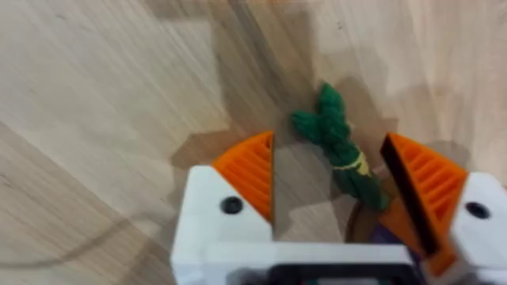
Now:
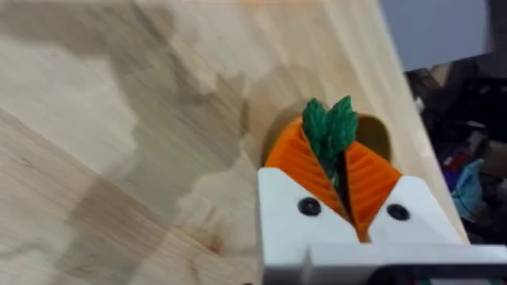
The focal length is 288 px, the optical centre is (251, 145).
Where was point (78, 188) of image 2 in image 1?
[72, 222]
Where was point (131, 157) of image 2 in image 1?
[160, 189]
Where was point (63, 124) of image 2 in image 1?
[59, 127]
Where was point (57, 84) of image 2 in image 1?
[54, 59]
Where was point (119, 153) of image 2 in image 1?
[141, 181]
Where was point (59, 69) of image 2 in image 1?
[60, 33]
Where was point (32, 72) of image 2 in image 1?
[10, 32]
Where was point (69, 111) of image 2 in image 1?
[70, 107]
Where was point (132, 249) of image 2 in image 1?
out of view
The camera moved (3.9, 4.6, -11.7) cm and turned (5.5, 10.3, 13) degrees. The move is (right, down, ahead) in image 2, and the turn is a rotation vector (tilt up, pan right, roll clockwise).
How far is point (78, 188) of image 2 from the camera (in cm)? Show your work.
In image 1: (72, 222)
Lens distortion: small
With the camera's turn undone = (72, 222) rotated by (-5.5, -10.3, -13) degrees = (12, 318)
Shift in y = 318 - 188 = 130 px
Pixels from centre = 318 - 145 = 173 px
Depth = (focal length * move down - pixels from centre * move ahead) / shift = (288 * 4.6 - 173 * (-11.7)) / 130 = (1324.8 - (-2024.1)) / 130 = 3348.9 / 130 = 25.8 cm
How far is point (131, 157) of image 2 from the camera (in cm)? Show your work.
In image 1: (160, 189)
Lens distortion: small
With the camera's turn undone = (160, 189) rotated by (-5.5, -10.3, -13) degrees = (114, 250)
Shift in y = 250 - 157 = 93 px
Pixels from centre = 250 - 145 = 105 px
Depth = (focal length * move down - pixels from centre * move ahead) / shift = (288 * 4.6 - 105 * (-11.7)) / 93 = (1324.8 - (-1228.5)) / 93 = 2553.3 / 93 = 27.5 cm
